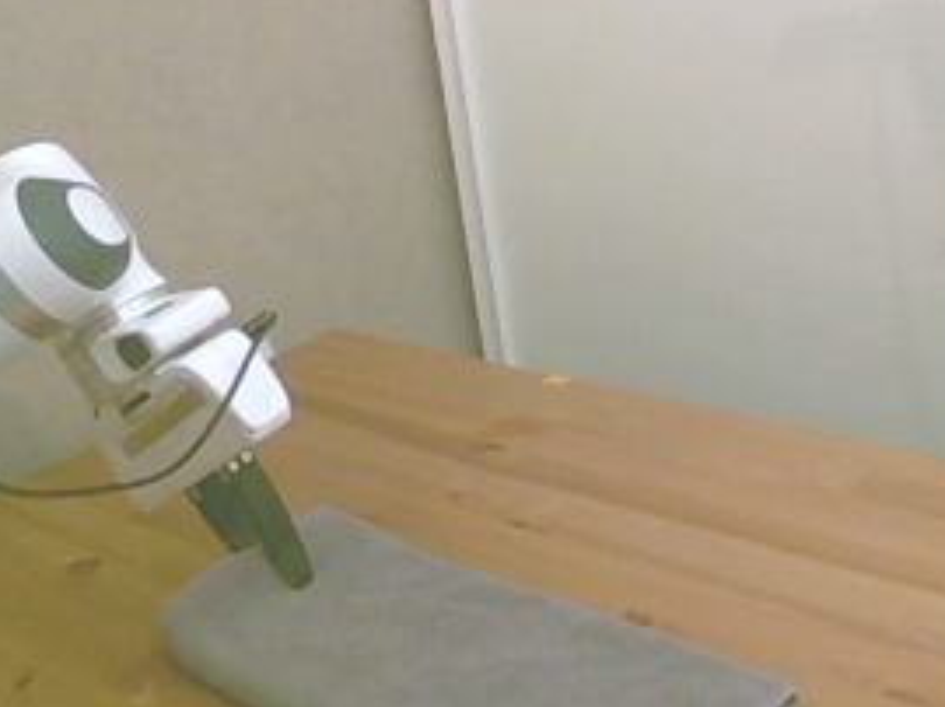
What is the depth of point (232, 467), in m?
0.92
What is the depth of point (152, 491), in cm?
98.4
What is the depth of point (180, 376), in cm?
89.3
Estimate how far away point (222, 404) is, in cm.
87.7
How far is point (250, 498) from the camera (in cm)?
92.6
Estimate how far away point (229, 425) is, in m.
0.89
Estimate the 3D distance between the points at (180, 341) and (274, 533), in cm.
15.2
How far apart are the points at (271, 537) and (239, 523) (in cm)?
4.3
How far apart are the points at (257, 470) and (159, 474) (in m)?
0.08
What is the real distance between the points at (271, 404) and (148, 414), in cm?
11.7
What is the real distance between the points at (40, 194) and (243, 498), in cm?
24.6
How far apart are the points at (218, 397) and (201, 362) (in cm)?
2.5
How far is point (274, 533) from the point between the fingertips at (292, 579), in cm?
4.3
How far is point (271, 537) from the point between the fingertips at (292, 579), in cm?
4.3
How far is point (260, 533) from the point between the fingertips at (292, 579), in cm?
4.6
